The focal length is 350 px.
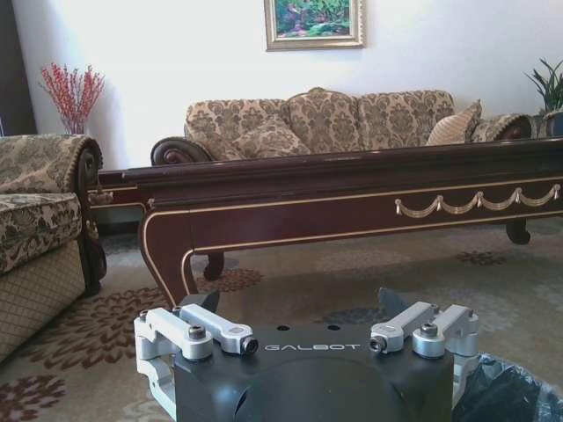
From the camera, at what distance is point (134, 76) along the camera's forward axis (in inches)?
104.34

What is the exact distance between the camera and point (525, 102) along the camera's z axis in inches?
120.28

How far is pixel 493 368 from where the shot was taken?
39.0 cm

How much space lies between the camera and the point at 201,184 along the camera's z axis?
2.554ft

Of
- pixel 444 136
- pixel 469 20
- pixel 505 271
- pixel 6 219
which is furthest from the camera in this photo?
pixel 469 20

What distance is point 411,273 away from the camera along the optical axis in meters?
1.43

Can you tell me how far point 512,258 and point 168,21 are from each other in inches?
107.96

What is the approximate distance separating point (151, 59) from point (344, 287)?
233.6 centimetres

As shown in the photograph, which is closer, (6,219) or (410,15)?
(6,219)

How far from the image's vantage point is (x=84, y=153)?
4.604 ft

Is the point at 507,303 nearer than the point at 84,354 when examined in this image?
No

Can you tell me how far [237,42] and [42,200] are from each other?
7.086ft

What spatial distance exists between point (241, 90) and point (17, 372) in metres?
2.36

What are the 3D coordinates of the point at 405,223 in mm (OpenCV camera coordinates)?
(308, 20, 872)

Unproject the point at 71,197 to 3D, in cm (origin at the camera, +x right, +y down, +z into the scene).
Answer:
(-73.0, -6.4, 119.0)

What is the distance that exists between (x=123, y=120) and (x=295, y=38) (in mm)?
1498

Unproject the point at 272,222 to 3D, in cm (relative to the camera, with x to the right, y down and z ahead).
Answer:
(-2.6, 1.7, 82.5)

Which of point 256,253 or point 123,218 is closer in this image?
point 256,253

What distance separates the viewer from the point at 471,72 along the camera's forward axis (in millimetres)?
2961

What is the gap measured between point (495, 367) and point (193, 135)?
195.5cm

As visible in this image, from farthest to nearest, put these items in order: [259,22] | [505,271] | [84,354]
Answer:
[259,22]
[505,271]
[84,354]

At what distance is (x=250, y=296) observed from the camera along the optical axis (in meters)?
1.32

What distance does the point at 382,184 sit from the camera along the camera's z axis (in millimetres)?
839
